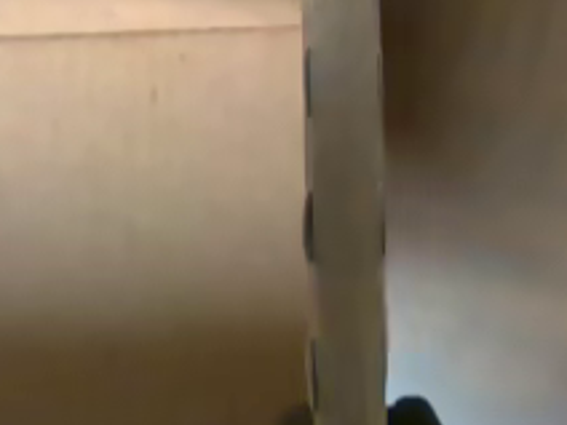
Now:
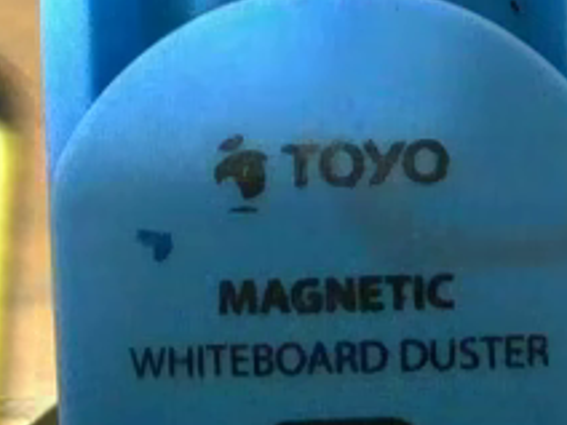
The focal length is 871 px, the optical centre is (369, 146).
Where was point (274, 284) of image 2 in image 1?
moved
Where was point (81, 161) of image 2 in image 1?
moved
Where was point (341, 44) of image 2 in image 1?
out of view
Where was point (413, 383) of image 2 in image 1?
moved
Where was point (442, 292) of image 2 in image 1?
moved
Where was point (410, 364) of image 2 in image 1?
moved
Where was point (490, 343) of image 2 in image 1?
moved
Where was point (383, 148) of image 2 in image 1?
out of view
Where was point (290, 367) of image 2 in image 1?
moved
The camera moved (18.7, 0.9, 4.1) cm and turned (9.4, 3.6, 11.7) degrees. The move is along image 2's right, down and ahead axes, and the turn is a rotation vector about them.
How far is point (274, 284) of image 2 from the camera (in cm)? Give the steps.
In image 1: it moved, so can't triangulate
Depth by eye ~ 6.9 cm
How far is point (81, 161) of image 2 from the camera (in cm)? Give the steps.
In image 1: it moved, so can't triangulate
Depth by eye ~ 7.0 cm
